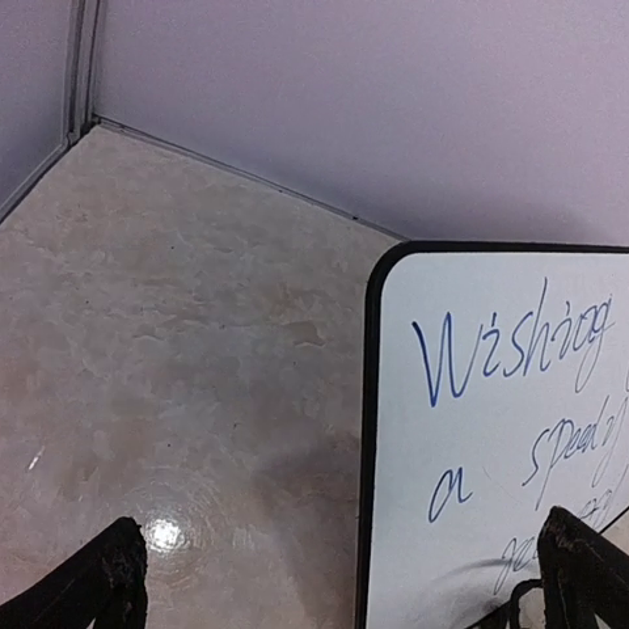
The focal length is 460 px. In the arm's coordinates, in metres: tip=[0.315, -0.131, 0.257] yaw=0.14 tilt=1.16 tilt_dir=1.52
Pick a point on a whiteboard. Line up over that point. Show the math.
Whiteboard: pixel (522, 359)
Spot straight below the gripper: (200, 593)
Gap right in the image ≈ 0.146 m
Gap up in the image ≈ 0.119 m
Image right, in the arm's axes = (cos(yaw), sin(yaw)) = (cos(0.14), sin(0.14)) = (0.990, 0.140)
Image up, in the arm's axes = (-sin(yaw), cos(yaw)) = (-0.140, 0.990)
Move = gap right × image right + gap up × image up = 0.146 × (0.990, 0.140) + 0.119 × (-0.140, 0.990) = (0.128, 0.138) m
Target = tip + move = (0.315, -0.131) + (0.128, 0.138) = (0.443, 0.007) m
Distance to move = √(0.128² + 0.138²) = 0.188 m
Already lined up (within 0.02 m)? 0.188 ≥ 0.02, so no
